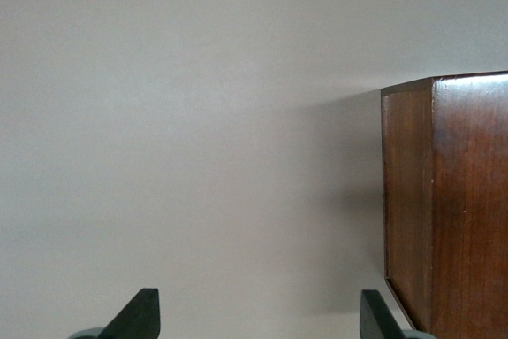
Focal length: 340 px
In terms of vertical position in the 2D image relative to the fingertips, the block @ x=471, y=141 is further up.
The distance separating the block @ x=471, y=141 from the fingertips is 32 centimetres.
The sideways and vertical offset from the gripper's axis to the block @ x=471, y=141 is 22 centimetres right and 8 centimetres up.
